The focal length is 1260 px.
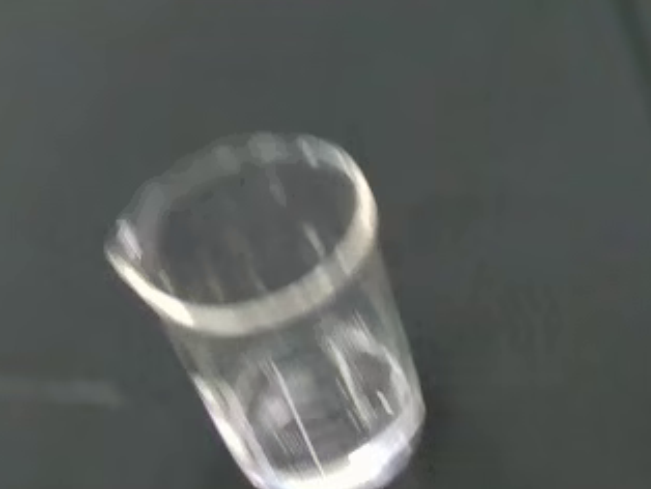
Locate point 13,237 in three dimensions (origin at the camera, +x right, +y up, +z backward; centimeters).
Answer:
(-12.2, 0.3, -49.7)

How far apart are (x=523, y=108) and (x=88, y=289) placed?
176mm

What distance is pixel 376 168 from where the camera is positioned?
47.6cm

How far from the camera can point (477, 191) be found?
18.00 inches

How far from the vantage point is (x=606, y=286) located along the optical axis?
41.6 cm

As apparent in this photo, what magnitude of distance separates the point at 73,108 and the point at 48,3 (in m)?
0.081

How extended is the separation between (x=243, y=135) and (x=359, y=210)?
170mm

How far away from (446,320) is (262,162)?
3.72 inches

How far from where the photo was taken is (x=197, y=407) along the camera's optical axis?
1.380ft

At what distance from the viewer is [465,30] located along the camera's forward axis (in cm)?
51.7

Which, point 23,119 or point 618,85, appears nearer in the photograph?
point 618,85

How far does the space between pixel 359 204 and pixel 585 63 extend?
0.585 feet

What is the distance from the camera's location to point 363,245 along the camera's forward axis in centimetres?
34.3

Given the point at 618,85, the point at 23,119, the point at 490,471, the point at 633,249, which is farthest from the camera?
the point at 23,119

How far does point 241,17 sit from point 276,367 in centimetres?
25.1

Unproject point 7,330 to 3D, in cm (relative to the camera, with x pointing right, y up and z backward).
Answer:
(-11.7, -3.2, -46.5)

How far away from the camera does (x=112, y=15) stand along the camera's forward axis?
581mm

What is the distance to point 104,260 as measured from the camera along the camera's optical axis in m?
0.478

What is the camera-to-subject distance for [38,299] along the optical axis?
47.2cm

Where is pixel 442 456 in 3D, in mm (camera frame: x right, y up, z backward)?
(36, -65, -386)

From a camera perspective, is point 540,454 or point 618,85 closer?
point 540,454

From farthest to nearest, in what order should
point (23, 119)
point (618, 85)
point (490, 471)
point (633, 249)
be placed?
point (23, 119)
point (618, 85)
point (633, 249)
point (490, 471)
